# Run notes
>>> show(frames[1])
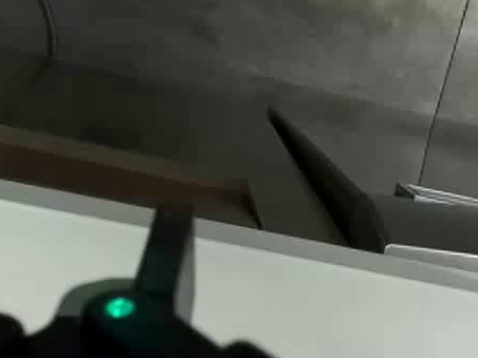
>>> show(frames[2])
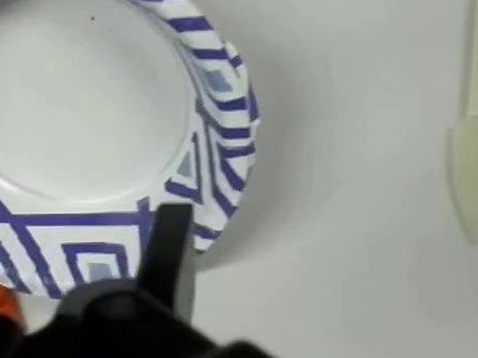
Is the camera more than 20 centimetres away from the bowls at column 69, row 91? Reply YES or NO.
YES
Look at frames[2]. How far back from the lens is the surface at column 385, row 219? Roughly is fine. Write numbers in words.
Thirty-five centimetres
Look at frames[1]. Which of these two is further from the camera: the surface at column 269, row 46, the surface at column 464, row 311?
The surface at column 269, row 46
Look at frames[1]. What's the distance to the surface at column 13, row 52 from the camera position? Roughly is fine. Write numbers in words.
One hundred thirty-eight centimetres
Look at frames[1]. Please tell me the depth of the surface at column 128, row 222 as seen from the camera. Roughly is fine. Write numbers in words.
Forty-four centimetres
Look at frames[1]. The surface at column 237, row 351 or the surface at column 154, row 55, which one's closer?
The surface at column 237, row 351
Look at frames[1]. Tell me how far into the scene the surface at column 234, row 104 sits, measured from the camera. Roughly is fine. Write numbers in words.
One hundred forty-two centimetres
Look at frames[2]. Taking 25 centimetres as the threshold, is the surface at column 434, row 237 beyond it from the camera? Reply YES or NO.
YES
